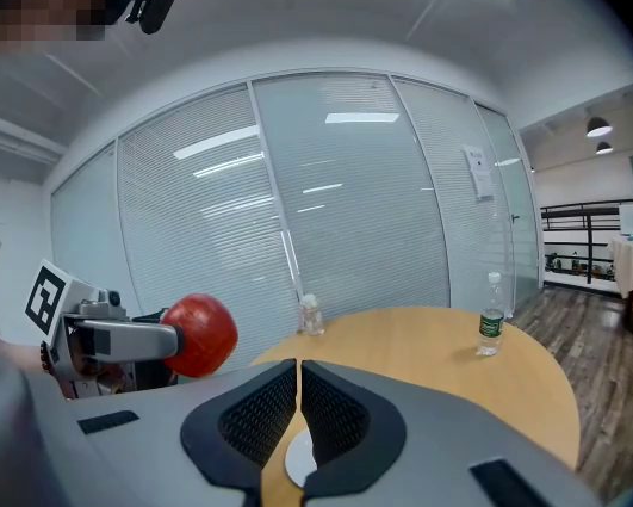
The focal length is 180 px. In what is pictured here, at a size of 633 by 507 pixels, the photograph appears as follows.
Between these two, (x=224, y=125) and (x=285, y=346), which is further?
(x=224, y=125)

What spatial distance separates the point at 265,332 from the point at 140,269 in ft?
2.958

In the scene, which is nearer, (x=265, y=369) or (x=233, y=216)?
(x=265, y=369)

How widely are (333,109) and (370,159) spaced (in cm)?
41.9

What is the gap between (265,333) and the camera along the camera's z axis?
37.86 inches

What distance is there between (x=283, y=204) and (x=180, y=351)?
3.120 feet

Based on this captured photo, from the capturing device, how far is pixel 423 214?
1.131 m

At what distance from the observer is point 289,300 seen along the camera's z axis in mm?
986

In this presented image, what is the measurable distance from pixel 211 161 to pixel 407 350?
4.315 ft

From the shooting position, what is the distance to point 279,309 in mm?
977

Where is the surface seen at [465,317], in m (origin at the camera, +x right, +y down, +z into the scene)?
(0.593, 0.238, 0.581)

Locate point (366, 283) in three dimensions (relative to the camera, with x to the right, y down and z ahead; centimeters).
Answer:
(30.4, 17.7, 106.4)

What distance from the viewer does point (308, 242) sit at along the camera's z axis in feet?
3.305

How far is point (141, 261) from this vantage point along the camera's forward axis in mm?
830

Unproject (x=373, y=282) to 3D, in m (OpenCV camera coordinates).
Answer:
(0.350, 0.171, 1.071)

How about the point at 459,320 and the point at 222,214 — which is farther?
the point at 222,214

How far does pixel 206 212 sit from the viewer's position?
90.9 cm

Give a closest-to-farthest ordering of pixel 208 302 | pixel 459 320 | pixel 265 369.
pixel 265 369
pixel 208 302
pixel 459 320

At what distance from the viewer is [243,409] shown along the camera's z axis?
0.054 meters

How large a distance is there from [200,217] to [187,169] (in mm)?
322

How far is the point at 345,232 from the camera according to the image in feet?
3.416

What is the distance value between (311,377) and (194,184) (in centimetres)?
117.5

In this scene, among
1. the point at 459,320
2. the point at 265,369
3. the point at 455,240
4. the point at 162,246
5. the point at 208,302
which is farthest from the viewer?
the point at 455,240
